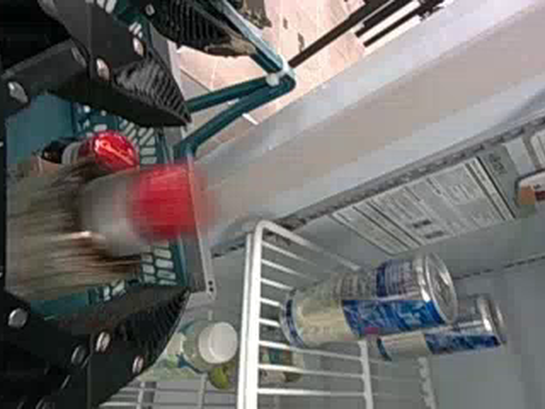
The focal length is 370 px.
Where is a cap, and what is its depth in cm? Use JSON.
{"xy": [218, 336], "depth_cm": 37.9}
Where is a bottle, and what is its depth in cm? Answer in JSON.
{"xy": [200, 348], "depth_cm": 37.0}
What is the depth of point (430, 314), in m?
0.243
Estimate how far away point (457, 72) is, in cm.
22.0
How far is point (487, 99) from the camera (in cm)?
23.7
